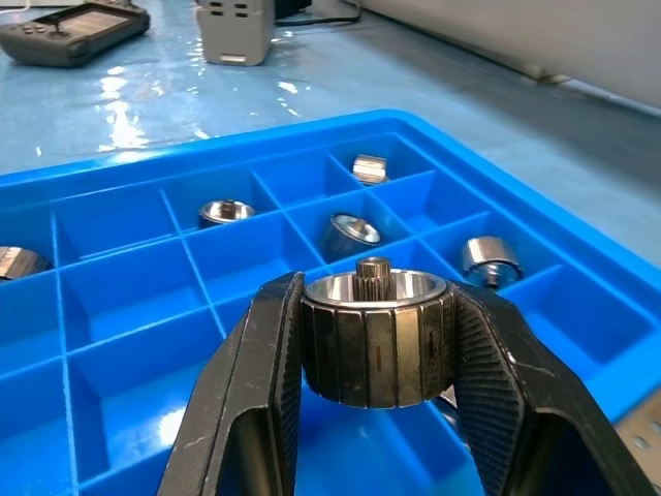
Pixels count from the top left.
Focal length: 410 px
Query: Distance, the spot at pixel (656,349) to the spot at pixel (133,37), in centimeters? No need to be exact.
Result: That's roughly 72 centimeters.
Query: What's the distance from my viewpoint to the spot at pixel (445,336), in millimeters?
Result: About 83 millimeters from the camera.
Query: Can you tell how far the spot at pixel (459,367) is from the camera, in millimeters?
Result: Roughly 85 millimeters.
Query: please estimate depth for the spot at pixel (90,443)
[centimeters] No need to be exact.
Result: Estimated at 14 centimeters.
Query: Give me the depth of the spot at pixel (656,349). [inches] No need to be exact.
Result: Roughly 6 inches from the viewpoint.
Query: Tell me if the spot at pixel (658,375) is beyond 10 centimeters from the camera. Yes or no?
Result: yes
